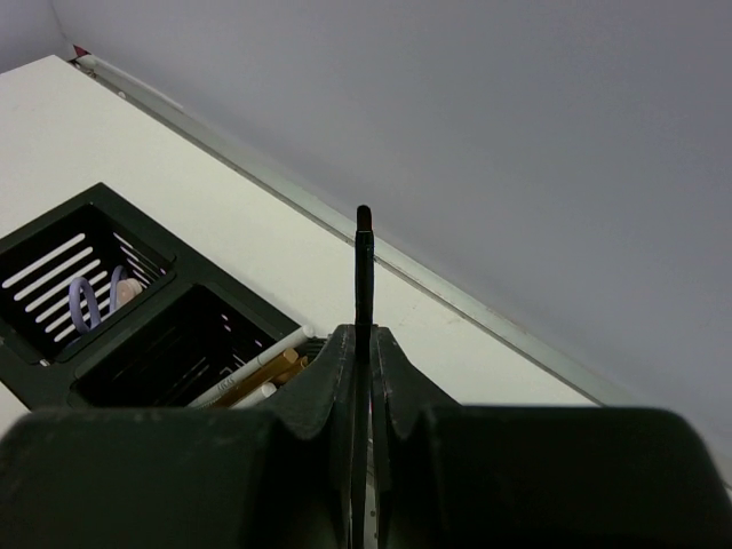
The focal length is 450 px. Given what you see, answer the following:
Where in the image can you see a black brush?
[364, 263]

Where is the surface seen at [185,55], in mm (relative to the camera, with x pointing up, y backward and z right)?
(232, -476, -188)

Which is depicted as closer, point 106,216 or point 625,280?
point 106,216

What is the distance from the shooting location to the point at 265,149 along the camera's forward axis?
1.627 feet

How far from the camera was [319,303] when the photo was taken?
394mm

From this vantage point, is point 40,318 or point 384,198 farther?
point 384,198

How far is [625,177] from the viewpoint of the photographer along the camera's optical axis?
27.5 cm

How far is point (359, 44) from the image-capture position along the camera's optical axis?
333mm

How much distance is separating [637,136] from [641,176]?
26 millimetres

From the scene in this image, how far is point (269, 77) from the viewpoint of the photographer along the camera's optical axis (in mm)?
417

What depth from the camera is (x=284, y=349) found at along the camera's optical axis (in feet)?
0.672

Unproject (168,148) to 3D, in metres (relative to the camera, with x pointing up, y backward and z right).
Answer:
(0.138, -0.495, -0.214)

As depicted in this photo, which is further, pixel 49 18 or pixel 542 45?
pixel 49 18

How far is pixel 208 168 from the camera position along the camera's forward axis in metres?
0.483

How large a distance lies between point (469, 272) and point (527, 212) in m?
0.095

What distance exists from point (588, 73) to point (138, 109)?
1.657 ft

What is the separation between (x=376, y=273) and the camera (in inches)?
16.67

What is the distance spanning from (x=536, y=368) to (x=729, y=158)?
0.208 m
